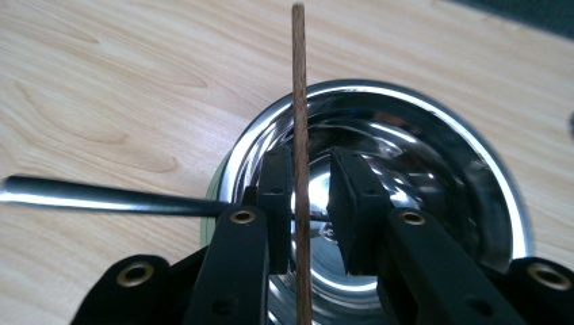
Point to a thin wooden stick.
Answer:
[298,95]

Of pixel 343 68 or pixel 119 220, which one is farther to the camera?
pixel 343 68

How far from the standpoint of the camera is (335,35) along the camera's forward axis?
242 mm

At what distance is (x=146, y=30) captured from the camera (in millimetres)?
238

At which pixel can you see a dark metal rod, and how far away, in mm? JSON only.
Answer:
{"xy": [102, 197], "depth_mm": 100}

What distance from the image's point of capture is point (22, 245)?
0.169 metres

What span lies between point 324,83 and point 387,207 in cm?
9.9

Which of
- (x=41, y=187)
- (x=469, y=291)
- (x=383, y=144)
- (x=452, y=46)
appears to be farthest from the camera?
(x=452, y=46)

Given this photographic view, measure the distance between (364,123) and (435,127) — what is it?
0.118ft

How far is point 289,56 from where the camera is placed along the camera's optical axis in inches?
9.08

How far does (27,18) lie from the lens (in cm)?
24.0

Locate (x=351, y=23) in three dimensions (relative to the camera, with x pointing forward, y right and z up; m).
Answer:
(0.248, 0.055, 0.117)

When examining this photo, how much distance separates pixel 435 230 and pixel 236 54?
0.675ft

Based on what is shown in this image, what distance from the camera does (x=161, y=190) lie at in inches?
7.25

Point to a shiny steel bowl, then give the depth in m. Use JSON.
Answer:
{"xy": [435, 111], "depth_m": 0.152}

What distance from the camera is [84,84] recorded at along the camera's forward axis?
0.215 metres

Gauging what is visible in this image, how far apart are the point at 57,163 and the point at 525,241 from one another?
262 mm

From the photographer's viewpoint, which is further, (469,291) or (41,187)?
(41,187)

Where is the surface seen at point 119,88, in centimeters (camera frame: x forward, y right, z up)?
(21.4, -12.2, 5.4)

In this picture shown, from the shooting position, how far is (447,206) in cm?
15.5
